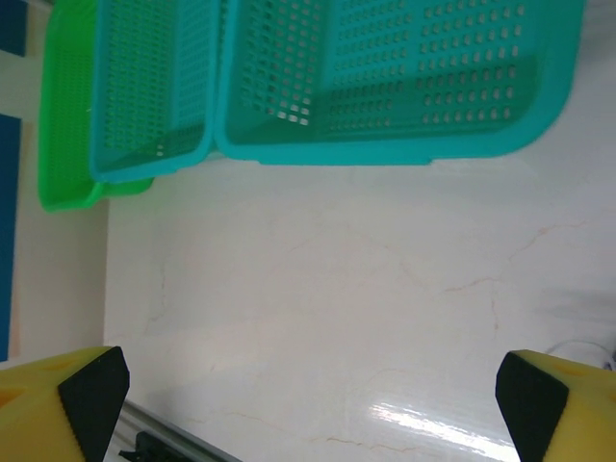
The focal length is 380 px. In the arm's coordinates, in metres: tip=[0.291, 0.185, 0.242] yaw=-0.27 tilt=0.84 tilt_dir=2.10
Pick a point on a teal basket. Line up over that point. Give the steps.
Teal basket: at (349, 82)
Going straight down, the gripper lands at: (507, 299)
Offset right in the picture: about -0.130 m
Offset up in the picture: about 0.200 m
Picture right, in the arm's axes = (cos(yaw), sin(yaw)) = (cos(-0.27), sin(-0.27)) = (0.964, -0.267)
Picture up, in the arm's axes = (-sin(yaw), cos(yaw)) = (0.267, 0.964)
Move = offset right * picture right + offset up * picture up = -0.130 * (0.964, -0.267) + 0.200 * (0.267, 0.964) = (-0.072, 0.228) m
Goal = tip + move = (0.291, 0.185) + (-0.072, 0.228) = (0.219, 0.413) m
Length of the move = sqrt((-0.072)^2 + 0.228^2) = 0.239 m
Lined up before the move (within 0.02 m)? 0.239 >= 0.02, so no
